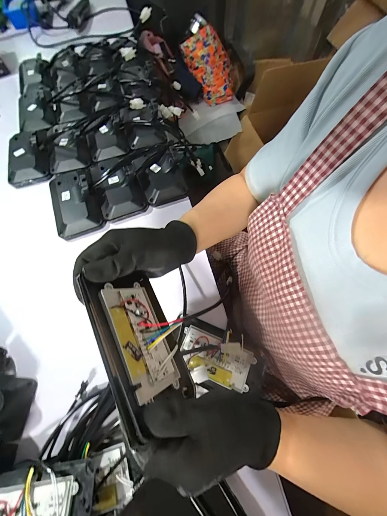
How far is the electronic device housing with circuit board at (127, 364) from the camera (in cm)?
21.9
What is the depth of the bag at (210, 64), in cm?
96.1
